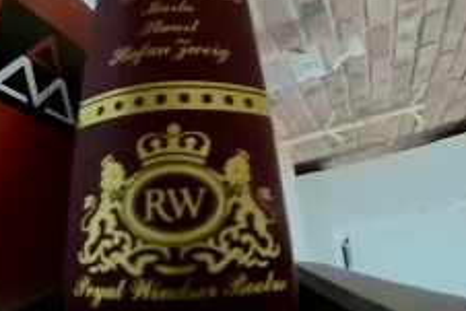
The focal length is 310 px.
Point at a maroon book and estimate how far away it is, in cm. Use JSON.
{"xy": [180, 248], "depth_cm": 8.4}
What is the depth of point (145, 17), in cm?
10.6
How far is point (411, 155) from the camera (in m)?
1.11
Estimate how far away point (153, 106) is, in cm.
9.7
